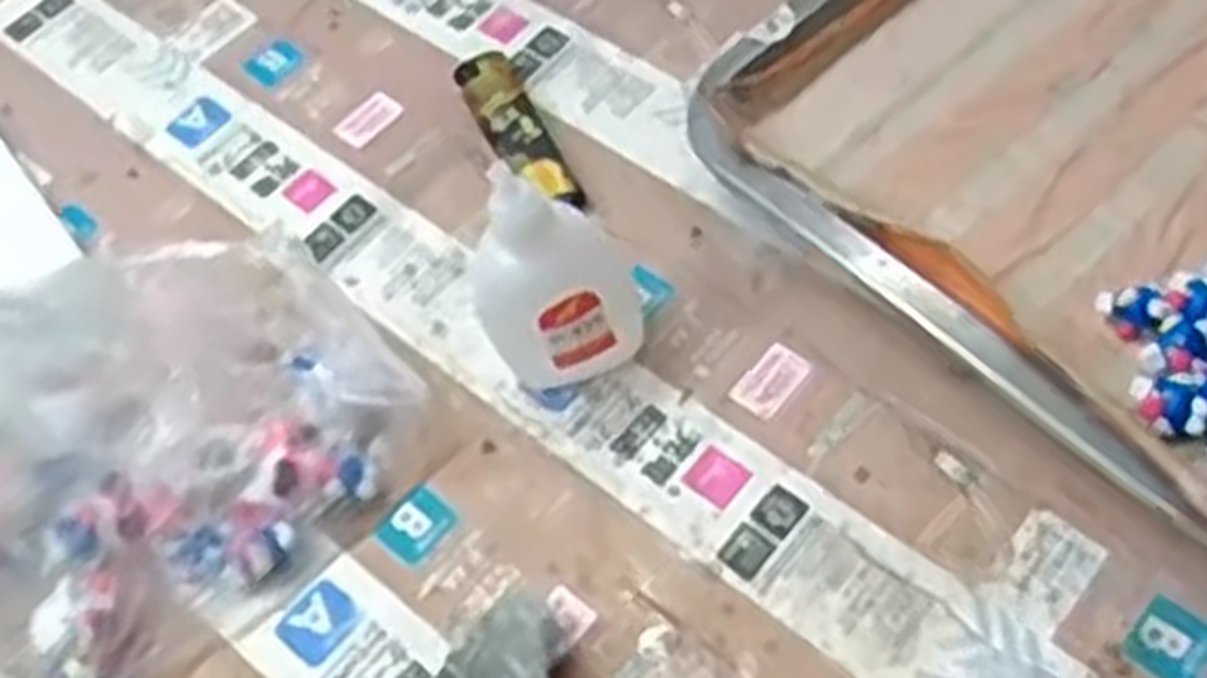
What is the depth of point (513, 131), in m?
0.518
